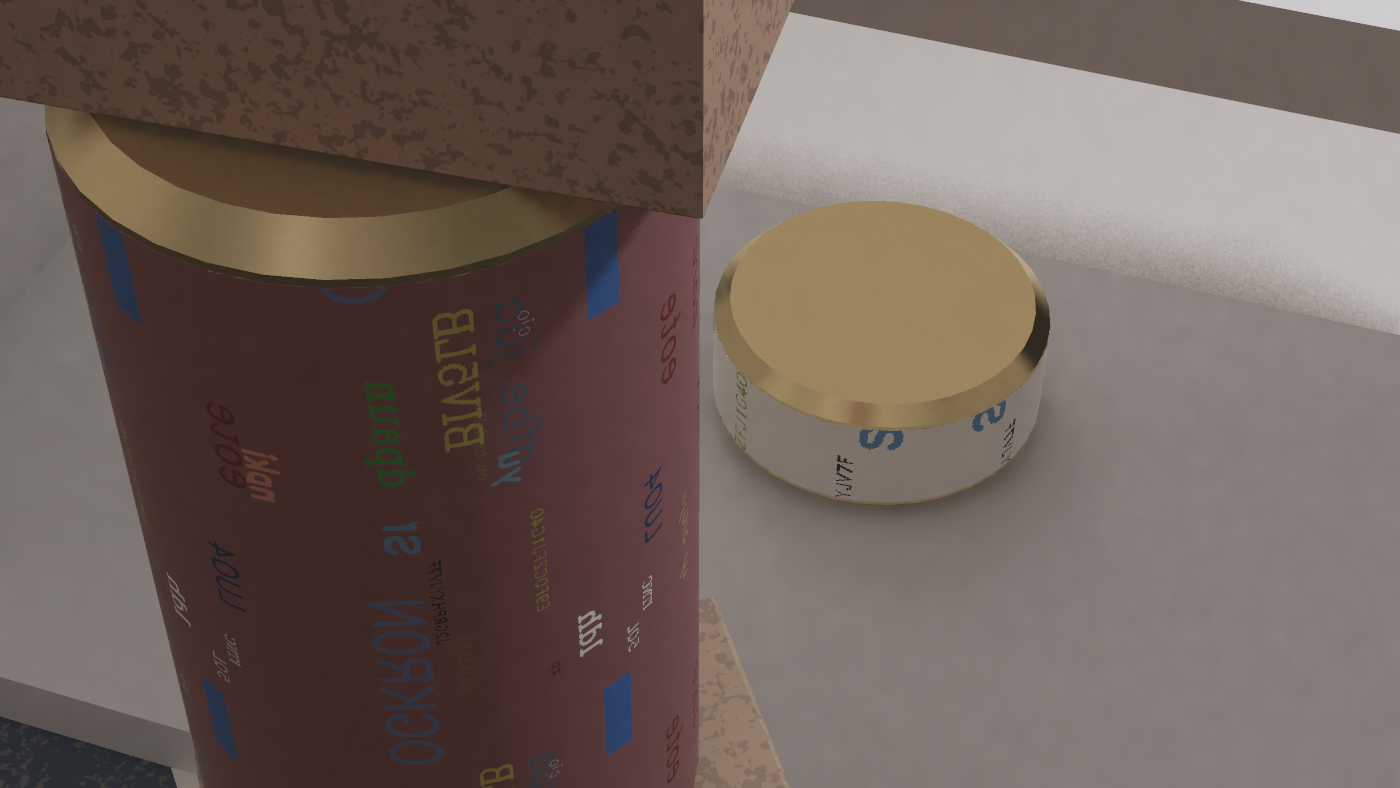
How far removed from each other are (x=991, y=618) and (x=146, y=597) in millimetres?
203

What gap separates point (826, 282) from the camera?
0.596 meters

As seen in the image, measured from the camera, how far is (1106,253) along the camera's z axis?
68.3cm

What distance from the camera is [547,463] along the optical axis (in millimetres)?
239

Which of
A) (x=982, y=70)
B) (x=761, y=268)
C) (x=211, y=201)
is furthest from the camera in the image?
(x=982, y=70)

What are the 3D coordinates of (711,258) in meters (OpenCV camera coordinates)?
(0.003, -0.038, 0.656)

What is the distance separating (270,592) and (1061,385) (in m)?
0.398

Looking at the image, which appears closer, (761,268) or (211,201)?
(211,201)

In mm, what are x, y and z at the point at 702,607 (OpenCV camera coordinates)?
(0, 31, 342)

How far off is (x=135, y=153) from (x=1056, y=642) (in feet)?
1.216

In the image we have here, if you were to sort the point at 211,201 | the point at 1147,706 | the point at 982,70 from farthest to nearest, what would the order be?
the point at 982,70
the point at 1147,706
the point at 211,201

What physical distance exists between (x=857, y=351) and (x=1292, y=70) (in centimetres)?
26.0

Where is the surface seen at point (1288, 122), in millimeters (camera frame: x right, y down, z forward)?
(183, -84, 728)

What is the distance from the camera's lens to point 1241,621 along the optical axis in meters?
0.561

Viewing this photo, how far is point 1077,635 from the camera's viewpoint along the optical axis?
55.8 centimetres

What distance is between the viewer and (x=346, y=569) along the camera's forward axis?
24.3 cm

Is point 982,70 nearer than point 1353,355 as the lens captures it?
No

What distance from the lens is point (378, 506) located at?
236 millimetres

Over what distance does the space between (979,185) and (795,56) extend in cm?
8.4

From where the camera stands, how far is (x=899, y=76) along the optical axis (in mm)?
745

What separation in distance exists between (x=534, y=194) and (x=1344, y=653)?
38.3 cm

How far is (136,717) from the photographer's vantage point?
0.540m
